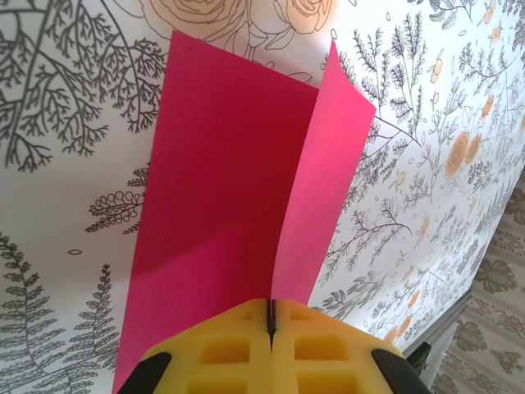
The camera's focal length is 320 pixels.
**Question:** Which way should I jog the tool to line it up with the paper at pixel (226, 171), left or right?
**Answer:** left

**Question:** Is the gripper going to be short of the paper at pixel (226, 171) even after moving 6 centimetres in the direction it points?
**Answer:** No

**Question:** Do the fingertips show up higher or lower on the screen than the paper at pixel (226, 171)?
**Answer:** Lower

